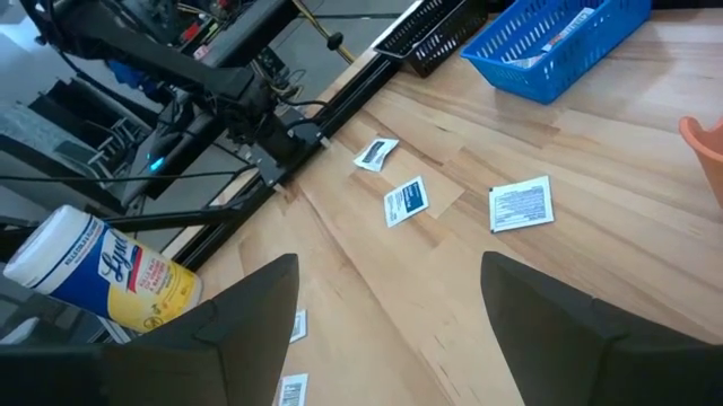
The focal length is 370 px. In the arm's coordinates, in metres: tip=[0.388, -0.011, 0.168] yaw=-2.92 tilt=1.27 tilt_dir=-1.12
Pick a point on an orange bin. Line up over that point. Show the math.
Orange bin: pixel (696, 139)
Spot straight below the gripper: below the picture
Gap right in the picture ~ 0.120 m
Gap up in the picture ~ 0.086 m
Picture right, in the arm's axes = (cos(yaw), sin(yaw)) = (cos(-2.92), sin(-2.92)) = (-0.976, -0.220)
Picture up, in the arm's axes = (-sin(yaw), cos(yaw)) = (0.220, -0.976)
Move = gap right * picture right + gap up * picture up = 0.120 * (-0.976, -0.220) + 0.086 * (0.220, -0.976) = (-0.098, -0.110) m
Goal = tip + move = (0.388, -0.011) + (-0.098, -0.110) = (0.290, -0.121) m
Distance to move = sqrt((-0.098)**2 + (-0.110)**2) = 0.147 m
Already lined up (within 0.02 m)? 0.147 >= 0.02, so no
